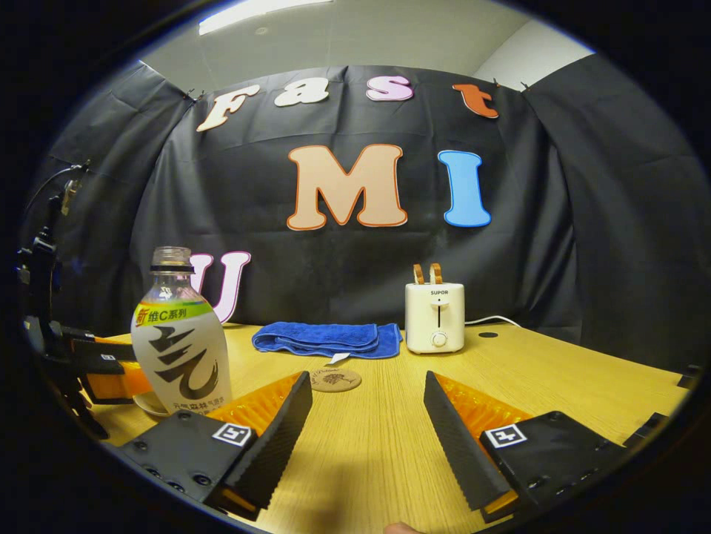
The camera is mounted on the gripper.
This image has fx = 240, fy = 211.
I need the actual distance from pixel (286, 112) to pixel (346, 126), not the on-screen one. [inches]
Pixel (346, 126) lies at a distance from pixel (286, 112) of about 11.3 inches.
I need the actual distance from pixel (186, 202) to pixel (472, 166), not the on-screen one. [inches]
Pixel (472, 166) lies at a distance from pixel (186, 202) of about 39.3 inches.
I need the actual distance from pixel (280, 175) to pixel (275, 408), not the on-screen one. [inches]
Pixel (275, 408) lies at a distance from pixel (280, 175) of about 29.7 inches.
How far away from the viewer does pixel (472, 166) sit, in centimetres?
Relative to the camera, pixel (472, 166) sits at a depth of 62.5 centimetres.
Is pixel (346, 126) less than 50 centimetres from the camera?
No.
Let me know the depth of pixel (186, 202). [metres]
From the lens, pixel (186, 202) is about 0.669 metres away.
